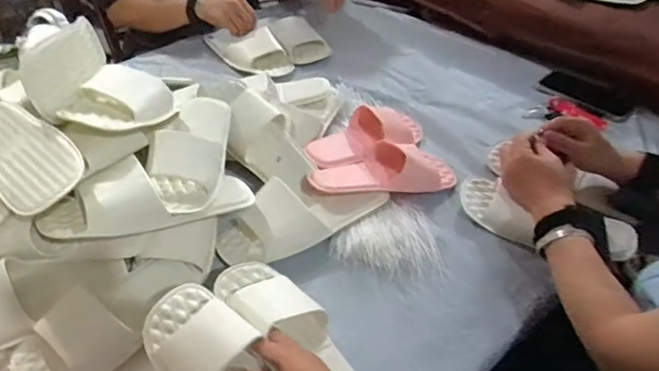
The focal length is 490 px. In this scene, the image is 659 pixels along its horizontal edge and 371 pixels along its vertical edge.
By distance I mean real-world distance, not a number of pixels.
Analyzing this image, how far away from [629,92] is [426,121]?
1.175ft

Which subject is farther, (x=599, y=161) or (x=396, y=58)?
(x=396, y=58)

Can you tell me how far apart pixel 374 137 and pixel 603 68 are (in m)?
0.45

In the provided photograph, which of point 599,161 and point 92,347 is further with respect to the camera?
point 599,161

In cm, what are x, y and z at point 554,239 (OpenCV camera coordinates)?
(27.5, 6.8, 63.9)

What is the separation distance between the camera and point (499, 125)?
90.6cm

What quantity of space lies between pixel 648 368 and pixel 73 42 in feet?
2.60

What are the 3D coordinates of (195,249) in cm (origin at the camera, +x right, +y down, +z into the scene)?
(-18.3, 8.8, 64.7)

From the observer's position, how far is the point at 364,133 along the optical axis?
0.84 m

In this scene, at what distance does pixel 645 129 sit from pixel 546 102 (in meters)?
0.15

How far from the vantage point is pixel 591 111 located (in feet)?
2.90

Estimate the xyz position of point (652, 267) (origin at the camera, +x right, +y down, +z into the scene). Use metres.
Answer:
(0.377, 0.098, 0.620)

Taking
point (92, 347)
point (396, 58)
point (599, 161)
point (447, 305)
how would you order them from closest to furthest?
1. point (92, 347)
2. point (447, 305)
3. point (599, 161)
4. point (396, 58)

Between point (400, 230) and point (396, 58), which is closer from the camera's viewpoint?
point (400, 230)

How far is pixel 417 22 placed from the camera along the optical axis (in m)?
1.14

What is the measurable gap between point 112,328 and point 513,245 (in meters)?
0.53

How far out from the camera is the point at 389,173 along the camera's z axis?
0.77 metres

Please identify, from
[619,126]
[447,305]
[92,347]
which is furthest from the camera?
[619,126]

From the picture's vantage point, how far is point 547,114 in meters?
0.89

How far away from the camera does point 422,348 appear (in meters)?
0.60

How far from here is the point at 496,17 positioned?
110.5cm

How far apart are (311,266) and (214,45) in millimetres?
631

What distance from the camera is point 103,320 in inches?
20.95
